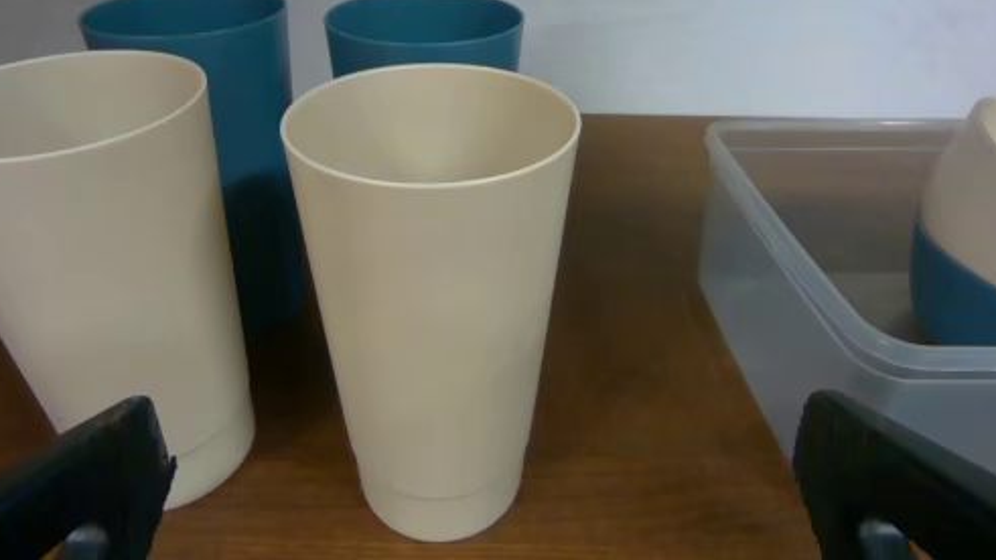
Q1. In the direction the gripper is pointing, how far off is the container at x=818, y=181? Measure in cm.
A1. Approximately 27.8 centimeters.

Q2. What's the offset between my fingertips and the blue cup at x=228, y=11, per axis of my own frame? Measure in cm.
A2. It's 13.3 centimeters to the left, 1.0 centimeters up and 27.1 centimeters forward.

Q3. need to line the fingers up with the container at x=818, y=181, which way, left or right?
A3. Hmm, right.

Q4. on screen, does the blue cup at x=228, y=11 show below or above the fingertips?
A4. In the photo, the blue cup at x=228, y=11 is above the fingertips.

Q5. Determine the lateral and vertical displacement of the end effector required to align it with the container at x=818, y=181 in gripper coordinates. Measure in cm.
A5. To center the container at x=818, y=181 on the tool axis, the gripper moves 19.3 centimeters to the right and 8.9 centimeters down.

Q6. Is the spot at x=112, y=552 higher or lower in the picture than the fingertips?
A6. In the picture, the spot at x=112, y=552 appears lower than the fingertips.

